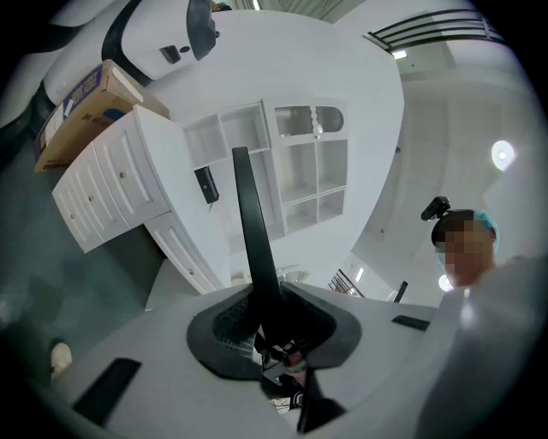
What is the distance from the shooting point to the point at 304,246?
5.096 ft

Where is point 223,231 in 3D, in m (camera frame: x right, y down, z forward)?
(-0.430, 0.112, 1.084)

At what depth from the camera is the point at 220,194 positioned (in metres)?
0.993

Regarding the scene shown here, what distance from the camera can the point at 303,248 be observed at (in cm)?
156.3

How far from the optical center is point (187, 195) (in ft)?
1.778

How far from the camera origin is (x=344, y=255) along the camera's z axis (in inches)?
81.90

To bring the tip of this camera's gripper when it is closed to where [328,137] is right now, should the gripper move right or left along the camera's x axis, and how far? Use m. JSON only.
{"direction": "right", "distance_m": 0.381}

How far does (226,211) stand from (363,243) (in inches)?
244.52

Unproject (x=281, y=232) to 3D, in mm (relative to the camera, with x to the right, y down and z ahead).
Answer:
(72, 123, 1144)

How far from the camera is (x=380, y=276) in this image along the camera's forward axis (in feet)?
13.953

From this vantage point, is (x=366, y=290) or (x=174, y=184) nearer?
(x=174, y=184)

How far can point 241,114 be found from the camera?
2.299ft

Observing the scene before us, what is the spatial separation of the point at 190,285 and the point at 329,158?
158.4 centimetres

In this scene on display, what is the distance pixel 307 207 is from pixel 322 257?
3.335ft

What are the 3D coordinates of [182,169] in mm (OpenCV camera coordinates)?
(-450, -248, 545)

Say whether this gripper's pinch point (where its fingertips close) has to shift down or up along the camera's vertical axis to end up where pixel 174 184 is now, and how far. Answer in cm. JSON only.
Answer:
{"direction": "up", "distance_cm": 19.1}

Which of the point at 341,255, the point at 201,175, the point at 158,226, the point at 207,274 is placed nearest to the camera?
the point at 158,226

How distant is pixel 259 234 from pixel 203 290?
76.0cm

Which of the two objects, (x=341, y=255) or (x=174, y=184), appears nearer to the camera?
(x=174, y=184)

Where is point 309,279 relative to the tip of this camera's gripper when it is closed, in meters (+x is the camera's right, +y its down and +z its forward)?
(0.600, 0.950, 1.893)

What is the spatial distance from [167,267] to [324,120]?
1.788 metres

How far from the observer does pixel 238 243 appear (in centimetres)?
113.1

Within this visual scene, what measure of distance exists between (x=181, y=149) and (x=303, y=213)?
1.124 m

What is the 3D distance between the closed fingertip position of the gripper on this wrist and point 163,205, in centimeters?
49.3

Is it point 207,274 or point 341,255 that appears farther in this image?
point 341,255

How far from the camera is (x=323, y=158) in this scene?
3.667ft

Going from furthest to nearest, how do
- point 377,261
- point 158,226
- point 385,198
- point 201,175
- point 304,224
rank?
1. point 377,261
2. point 385,198
3. point 304,224
4. point 201,175
5. point 158,226
